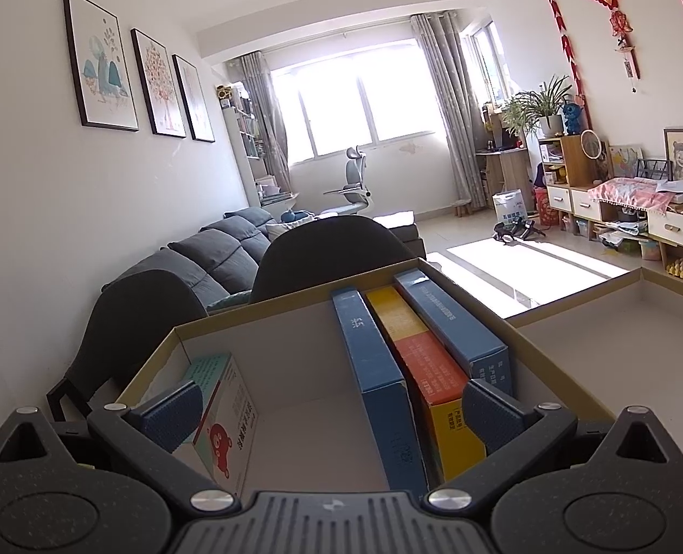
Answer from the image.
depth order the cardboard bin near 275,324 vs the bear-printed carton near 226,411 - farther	the cardboard bin
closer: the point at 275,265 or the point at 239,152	the point at 275,265
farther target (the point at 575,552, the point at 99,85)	the point at 99,85
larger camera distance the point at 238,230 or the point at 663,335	the point at 238,230
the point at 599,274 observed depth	2128 millimeters
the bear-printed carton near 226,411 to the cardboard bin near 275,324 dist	91 millimeters
